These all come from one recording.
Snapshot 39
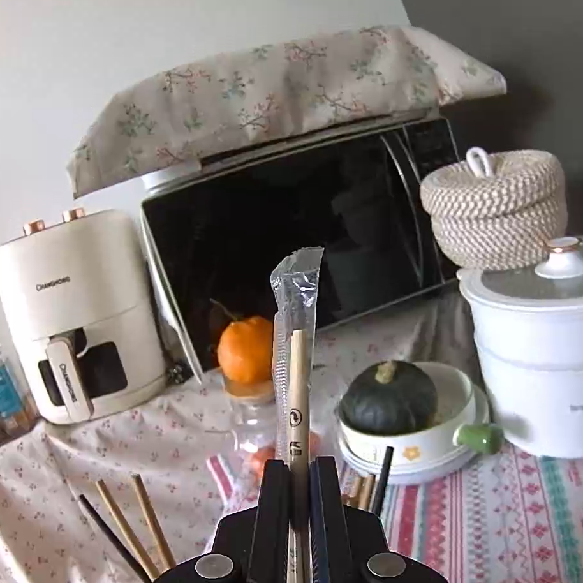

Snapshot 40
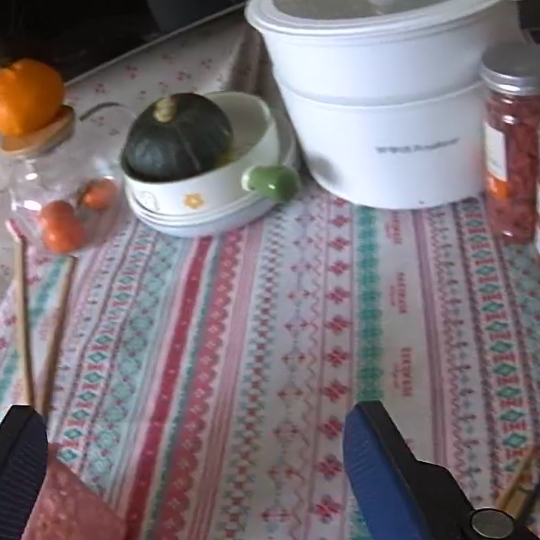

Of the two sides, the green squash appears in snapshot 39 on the right.
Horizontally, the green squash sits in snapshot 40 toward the left.
